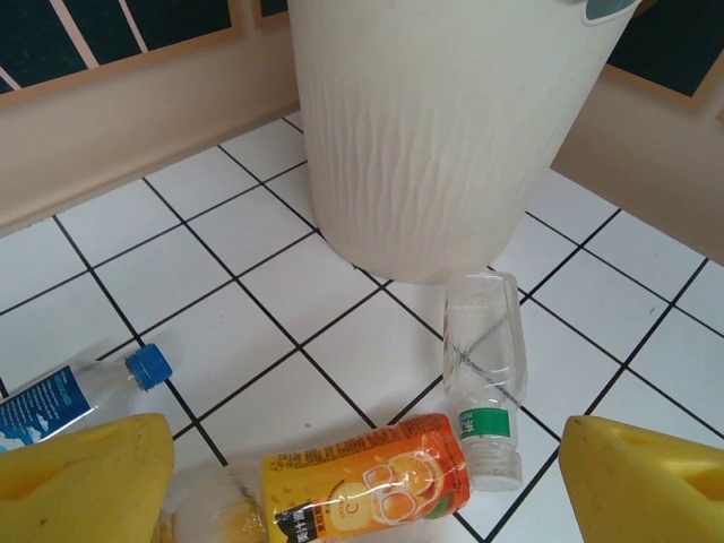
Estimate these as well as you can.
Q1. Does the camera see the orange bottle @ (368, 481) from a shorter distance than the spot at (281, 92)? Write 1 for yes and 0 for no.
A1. 1

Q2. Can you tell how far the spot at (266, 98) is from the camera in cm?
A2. approx. 62.3 centimetres

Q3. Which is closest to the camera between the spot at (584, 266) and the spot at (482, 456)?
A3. the spot at (482, 456)

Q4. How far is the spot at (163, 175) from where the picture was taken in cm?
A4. approx. 52.1 centimetres

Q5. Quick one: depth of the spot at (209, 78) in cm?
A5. approx. 54.8 centimetres

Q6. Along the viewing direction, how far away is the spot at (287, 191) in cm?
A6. approx. 51.2 centimetres

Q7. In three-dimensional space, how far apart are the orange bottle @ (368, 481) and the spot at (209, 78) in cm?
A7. approx. 49.9 centimetres

